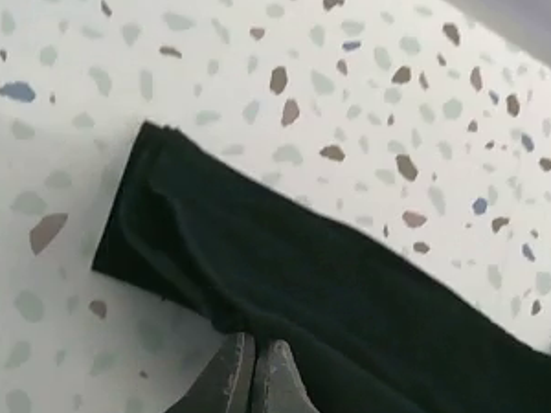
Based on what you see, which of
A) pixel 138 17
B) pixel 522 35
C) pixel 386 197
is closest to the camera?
pixel 138 17

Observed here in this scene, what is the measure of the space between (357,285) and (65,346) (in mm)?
177

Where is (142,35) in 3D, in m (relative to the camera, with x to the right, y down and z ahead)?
(-0.080, -0.103, 0.441)

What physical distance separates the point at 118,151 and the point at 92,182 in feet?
0.081

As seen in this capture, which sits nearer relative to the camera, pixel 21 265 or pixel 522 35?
pixel 21 265

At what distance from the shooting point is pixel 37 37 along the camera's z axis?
411 millimetres

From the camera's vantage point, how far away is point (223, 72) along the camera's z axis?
46.1 centimetres

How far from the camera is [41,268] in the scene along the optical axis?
0.383 meters

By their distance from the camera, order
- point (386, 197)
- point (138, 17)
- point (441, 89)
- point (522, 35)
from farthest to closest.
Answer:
1. point (522, 35)
2. point (441, 89)
3. point (386, 197)
4. point (138, 17)

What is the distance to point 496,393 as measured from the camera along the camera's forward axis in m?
0.475

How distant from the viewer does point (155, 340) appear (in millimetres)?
402

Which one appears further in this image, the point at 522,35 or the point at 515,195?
the point at 522,35

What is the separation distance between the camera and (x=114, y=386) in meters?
0.386

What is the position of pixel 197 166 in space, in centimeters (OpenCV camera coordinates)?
(-4.6, -2.4, 42.7)

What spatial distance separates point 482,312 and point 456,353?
45 millimetres

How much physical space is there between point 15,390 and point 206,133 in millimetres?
185

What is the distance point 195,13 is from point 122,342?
0.693 feet

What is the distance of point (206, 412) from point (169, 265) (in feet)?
0.981

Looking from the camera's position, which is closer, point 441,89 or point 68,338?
point 68,338

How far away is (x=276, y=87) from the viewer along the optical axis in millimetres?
477

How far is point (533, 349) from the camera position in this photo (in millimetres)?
505

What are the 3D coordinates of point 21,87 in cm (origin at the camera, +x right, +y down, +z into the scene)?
(-14.0, -6.5, 40.0)

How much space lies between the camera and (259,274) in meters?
0.415
